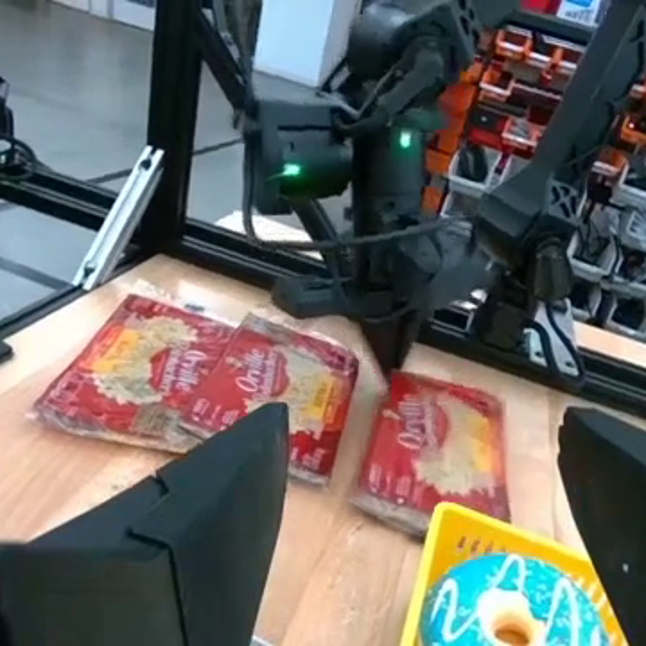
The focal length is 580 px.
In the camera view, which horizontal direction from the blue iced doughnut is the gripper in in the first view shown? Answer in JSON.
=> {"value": "left"}
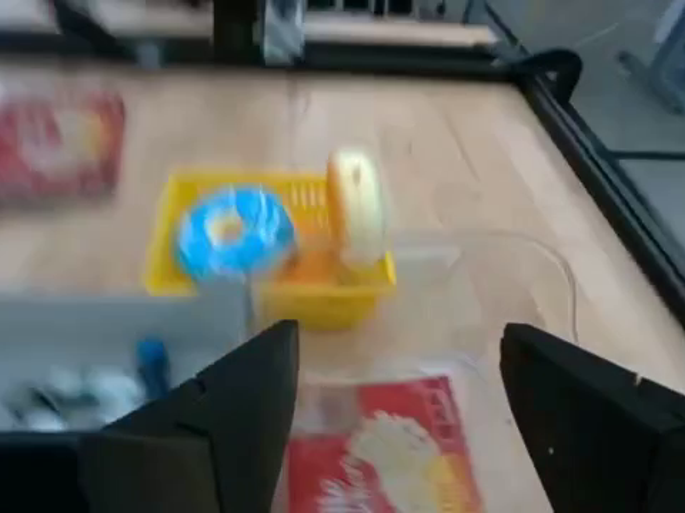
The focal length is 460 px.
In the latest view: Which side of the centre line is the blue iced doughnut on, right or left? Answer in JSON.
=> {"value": "left"}
